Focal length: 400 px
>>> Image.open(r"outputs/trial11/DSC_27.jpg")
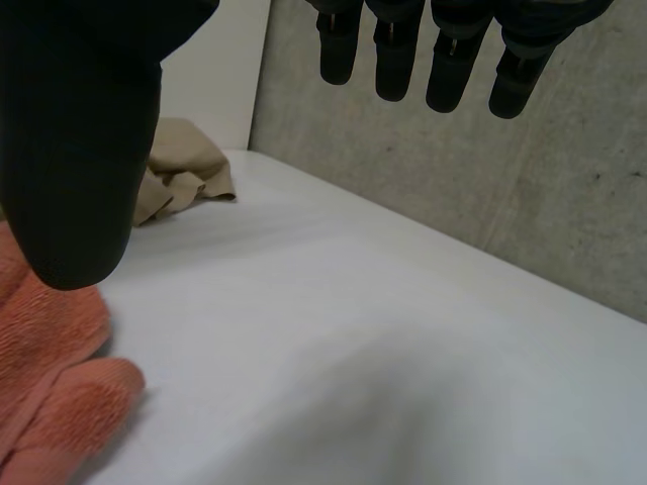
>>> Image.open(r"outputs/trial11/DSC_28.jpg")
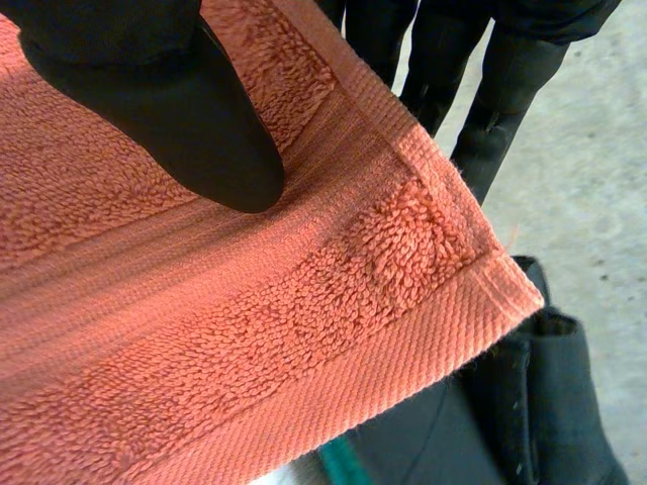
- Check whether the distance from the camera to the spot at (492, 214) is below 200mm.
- No.
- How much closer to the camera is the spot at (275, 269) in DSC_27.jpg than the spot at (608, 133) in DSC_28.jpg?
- 94mm.
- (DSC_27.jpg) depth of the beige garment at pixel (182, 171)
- 514mm.
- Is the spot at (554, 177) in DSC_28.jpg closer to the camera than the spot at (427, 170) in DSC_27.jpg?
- Yes.
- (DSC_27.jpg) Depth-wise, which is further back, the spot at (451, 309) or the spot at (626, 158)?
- The spot at (626, 158).
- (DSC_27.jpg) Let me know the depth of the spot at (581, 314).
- 469mm.
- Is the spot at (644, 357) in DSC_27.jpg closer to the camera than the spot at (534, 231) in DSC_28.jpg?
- Yes.
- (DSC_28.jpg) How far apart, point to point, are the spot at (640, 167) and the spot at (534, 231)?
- 141mm.
